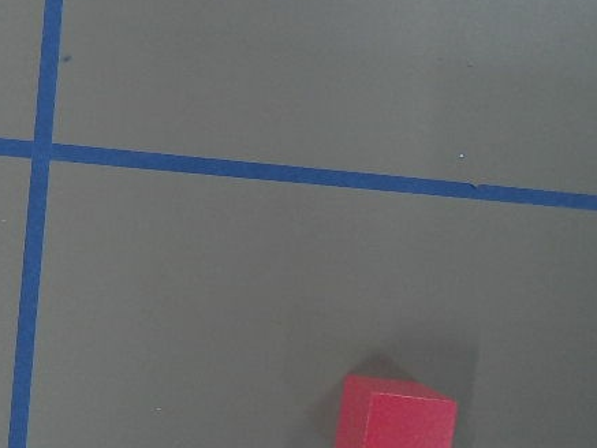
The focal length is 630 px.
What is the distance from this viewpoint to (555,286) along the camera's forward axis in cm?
42.9

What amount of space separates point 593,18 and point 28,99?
0.367 meters

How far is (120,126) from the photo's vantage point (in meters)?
0.371

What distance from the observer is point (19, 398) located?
0.356m

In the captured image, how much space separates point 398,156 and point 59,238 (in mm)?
214

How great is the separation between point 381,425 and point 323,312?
77mm

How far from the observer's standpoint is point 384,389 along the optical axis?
1.200 ft

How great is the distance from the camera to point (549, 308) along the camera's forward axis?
16.86 inches

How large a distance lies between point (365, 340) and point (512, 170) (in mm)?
147

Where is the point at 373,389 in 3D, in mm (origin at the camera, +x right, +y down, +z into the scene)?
(42, 93, 357)

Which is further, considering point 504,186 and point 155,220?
point 504,186

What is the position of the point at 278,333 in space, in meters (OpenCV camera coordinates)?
(-0.013, 0.068, 0.389)

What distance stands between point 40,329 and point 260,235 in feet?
0.463

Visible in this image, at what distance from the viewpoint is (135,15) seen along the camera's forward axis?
0.374 m

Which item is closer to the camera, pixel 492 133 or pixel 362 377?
pixel 362 377

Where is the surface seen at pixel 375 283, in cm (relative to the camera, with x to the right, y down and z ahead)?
(4.8, 3.7, 40.3)

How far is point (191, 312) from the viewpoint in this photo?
1.240ft

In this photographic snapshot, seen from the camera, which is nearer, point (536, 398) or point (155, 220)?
point (155, 220)

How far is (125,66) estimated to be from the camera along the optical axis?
0.372m

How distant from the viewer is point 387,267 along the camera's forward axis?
15.94 inches

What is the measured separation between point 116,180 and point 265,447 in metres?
0.185
